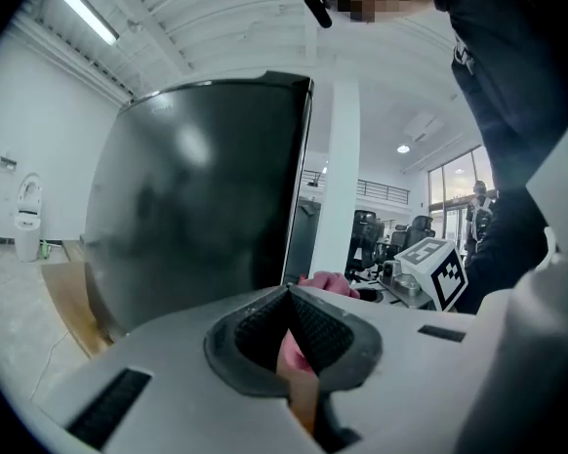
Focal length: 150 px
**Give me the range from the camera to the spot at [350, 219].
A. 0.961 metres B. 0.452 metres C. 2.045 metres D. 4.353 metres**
A. 0.961 metres

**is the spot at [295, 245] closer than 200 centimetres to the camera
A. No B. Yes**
B. Yes

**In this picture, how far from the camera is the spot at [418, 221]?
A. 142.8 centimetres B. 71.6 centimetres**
A. 142.8 centimetres

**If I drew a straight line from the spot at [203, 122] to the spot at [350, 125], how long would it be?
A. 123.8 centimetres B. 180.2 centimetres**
A. 123.8 centimetres

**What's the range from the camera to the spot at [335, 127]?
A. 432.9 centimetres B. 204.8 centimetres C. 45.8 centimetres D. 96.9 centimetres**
D. 96.9 centimetres

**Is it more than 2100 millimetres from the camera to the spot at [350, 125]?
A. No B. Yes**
A. No

